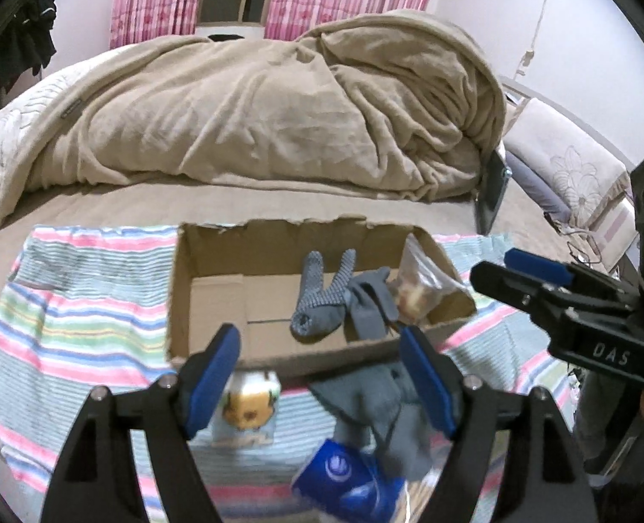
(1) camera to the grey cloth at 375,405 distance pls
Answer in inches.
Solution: 6.6 inches.
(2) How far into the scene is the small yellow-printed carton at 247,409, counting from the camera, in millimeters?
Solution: 137 millimeters.
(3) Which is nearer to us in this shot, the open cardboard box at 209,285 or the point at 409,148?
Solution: The open cardboard box at 209,285.
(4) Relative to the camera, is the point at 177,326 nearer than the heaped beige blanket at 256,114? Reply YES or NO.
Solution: YES.
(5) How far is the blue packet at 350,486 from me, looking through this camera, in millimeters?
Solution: 125 millimeters.
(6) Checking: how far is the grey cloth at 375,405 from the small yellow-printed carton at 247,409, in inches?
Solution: 3.6 inches.
